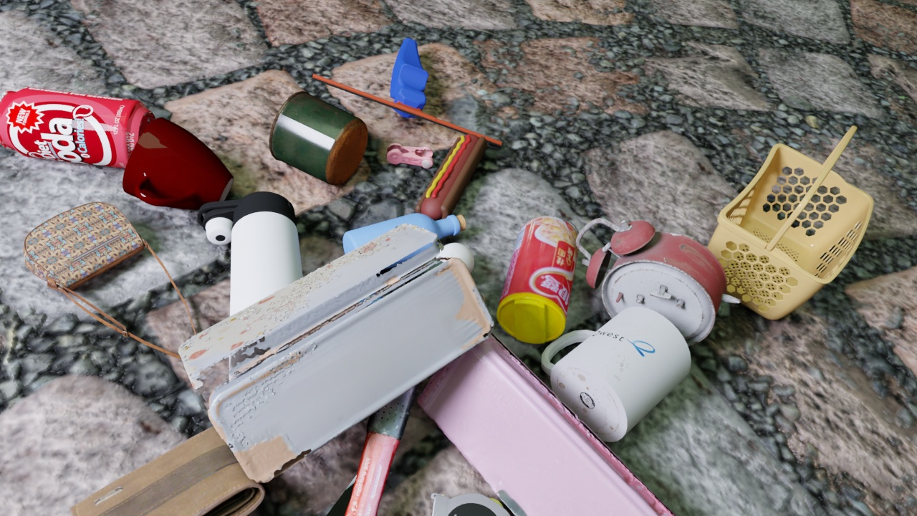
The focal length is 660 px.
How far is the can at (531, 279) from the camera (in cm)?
66.7
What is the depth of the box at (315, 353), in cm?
51.5
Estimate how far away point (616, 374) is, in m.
0.567
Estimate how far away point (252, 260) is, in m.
0.576
